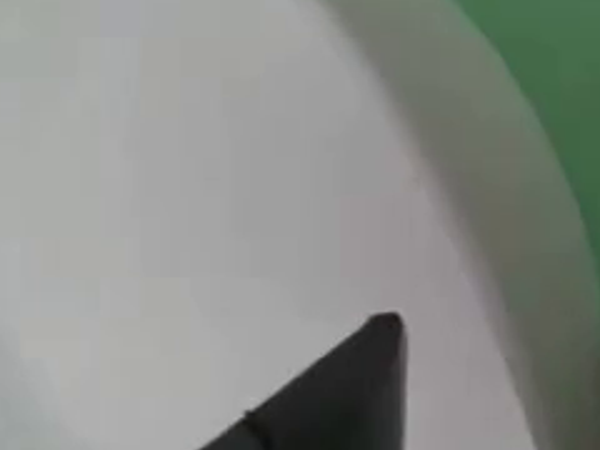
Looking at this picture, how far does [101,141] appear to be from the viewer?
0.167 meters

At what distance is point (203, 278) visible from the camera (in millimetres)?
162

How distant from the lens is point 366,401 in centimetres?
8.0

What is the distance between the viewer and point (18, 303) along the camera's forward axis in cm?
18.7

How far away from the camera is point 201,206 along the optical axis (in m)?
0.159

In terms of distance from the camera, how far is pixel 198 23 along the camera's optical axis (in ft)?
0.489

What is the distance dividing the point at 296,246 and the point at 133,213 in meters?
0.036

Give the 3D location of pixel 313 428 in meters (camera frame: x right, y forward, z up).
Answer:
(0.002, 0.073, -0.018)

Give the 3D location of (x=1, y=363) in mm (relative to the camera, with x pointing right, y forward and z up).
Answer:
(-62, 189, -30)

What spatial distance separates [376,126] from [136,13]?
5.1cm

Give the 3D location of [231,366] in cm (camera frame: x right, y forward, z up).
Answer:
(-1.2, 16.3, -2.7)

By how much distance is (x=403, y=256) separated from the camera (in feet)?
0.452

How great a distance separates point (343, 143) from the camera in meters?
0.140

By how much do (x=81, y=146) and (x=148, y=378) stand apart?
0.048m

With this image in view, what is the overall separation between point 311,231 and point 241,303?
22mm

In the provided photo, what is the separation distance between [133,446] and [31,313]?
0.117 ft

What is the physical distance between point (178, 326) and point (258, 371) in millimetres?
20

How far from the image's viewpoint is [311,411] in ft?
0.253
